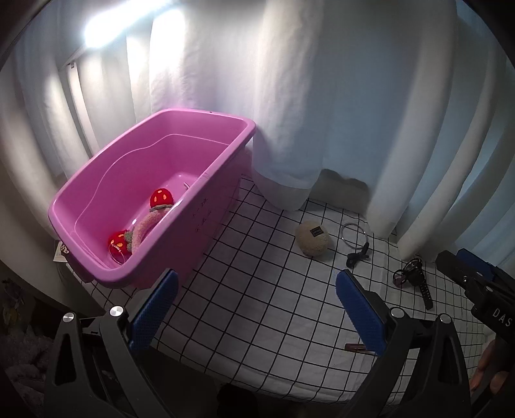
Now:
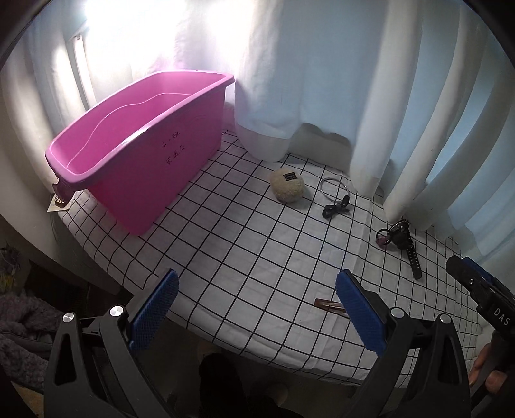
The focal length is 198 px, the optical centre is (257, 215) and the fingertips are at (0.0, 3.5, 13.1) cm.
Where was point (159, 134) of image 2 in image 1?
[190, 206]
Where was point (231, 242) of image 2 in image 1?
[266, 303]
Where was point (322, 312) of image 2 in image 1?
[352, 354]
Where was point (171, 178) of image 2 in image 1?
[199, 243]
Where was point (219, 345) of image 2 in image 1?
[263, 394]
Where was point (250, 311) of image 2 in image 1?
[291, 364]
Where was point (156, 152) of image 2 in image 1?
[186, 223]
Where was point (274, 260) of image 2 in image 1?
[307, 315]
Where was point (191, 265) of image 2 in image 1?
[230, 329]
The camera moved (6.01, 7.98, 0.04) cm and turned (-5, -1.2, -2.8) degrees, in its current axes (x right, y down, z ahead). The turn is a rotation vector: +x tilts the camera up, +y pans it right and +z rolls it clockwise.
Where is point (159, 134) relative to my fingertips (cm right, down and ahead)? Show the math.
Same point in image 1: (190, 206)
Lens distortion: too large to triangulate
Depth by eye ≈ 23.9 cm
Right of the camera ≈ -13.9 cm
Down from the camera ≈ -11.4 cm
From the fingertips = (right, down, depth) − fingertips = (-13.9, -11.4, 23.9) − (0.0, 3.5, 13.1) = (-13.9, -14.9, 10.8) cm
If I closed now, would that point be between the fingertips? no
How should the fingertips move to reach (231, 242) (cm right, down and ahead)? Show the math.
Same point in image 1: (266, 303)
Lens distortion: too large to triangulate
Depth by eye ≈ 33.6 cm
Right of the camera ≈ -4.5 cm
Down from the camera ≈ 4.8 cm
From the fingertips = (right, down, depth) − fingertips = (-4.5, 4.8, 33.6) − (0.0, 3.5, 13.1) = (-4.5, 1.3, 20.5) cm
If I closed now, would that point be between the fingertips? no
